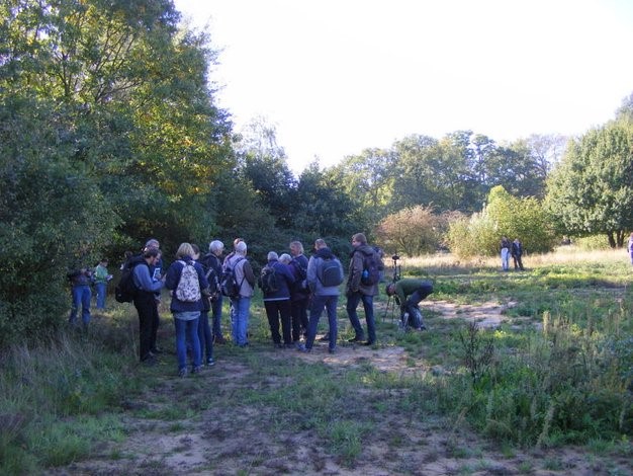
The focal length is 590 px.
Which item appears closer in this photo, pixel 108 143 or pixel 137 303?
pixel 137 303

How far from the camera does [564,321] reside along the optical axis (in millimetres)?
9484

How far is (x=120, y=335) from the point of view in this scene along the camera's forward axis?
31.6 ft

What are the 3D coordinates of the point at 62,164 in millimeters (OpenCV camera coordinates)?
(-3570, -1029, 8266)

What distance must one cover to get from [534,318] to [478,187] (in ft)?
204

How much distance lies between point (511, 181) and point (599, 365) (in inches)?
2833

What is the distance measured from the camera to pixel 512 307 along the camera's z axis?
14031mm

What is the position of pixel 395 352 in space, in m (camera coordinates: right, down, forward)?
(1.27, 1.83, 9.40)

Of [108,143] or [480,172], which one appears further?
[480,172]

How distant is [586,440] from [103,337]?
717cm

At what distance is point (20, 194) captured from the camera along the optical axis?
800 cm

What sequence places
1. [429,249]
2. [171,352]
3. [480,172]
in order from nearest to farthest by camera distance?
1. [171,352]
2. [429,249]
3. [480,172]

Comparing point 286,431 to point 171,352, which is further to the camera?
point 171,352

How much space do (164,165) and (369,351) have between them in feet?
38.7

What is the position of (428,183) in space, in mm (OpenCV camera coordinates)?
(13522, -6547, 71250)

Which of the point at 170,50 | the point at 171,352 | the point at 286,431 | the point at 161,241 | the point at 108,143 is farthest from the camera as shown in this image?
the point at 161,241

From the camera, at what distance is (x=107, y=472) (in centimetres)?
454

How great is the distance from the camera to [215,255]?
32.6ft

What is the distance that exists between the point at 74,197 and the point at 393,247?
3782cm

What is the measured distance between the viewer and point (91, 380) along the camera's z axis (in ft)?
22.8

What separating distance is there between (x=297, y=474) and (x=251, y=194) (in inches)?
1001

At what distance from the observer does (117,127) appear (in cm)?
1633

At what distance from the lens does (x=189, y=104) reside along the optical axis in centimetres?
1945
